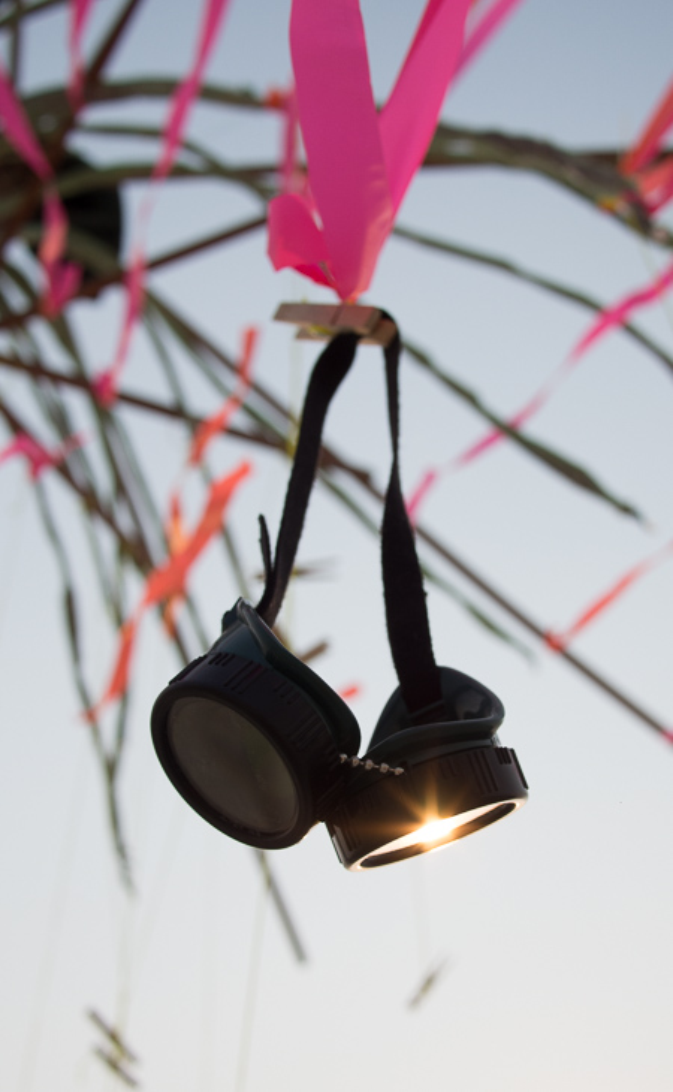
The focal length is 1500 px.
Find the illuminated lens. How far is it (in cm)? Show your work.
Position in the image: (437, 833)
Endpoints: (361, 863), (515, 804)
Size in pixels = sqrt((515 - 361)^2 + (863 - 804)^2) = 165 px
True size ≈ 5.0 cm
Depth = focal length * true size / size in pixels = 1500 * 5.0 / 165 = 45.5 cm
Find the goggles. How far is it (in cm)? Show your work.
Position in the image: (308, 729)
Endpoints: (326, 347), (353, 868)
Size in pixels = sqrt((353 - 326)^2 + (868 - 347)^2) = 522 px
True size ≈ 15.2 cm
Depth = focal length * true size / size in pixels = 1500 * 15.2 / 522 = 43.7 cm
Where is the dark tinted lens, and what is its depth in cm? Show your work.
Position in the image: (232, 765)
Endpoints: (175, 702), (289, 827)
Size in pixels = sqrt((289 - 175)^2 + (827 - 702)^2) = 169 px
True size ≈ 5.0 cm
Depth = focal length * true size / size in pixels = 1500 * 5.0 / 169 = 44.4 cm
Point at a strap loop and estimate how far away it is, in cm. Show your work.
Position in the image: (392, 531)
Endpoints: (317, 361), (413, 723)
Size in pixels = sqrt((413 - 317)^2 + (723 - 361)^2) = 375 px
True size ≈ 11.9 cm
Depth = focal length * true size / size in pixels = 1500 * 11.9 / 375 = 47.6 cm
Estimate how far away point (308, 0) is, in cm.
46.1
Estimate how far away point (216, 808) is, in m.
0.456
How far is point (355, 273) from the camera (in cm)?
49.1
